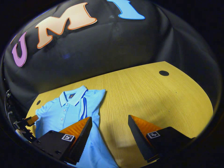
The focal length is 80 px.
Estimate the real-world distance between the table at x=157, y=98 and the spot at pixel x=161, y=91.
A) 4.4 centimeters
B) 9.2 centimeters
A) 4.4 centimeters
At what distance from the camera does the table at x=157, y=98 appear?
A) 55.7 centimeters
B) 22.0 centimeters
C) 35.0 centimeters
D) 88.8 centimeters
B) 22.0 centimeters
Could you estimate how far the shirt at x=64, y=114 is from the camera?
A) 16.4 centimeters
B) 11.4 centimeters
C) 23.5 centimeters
C) 23.5 centimeters
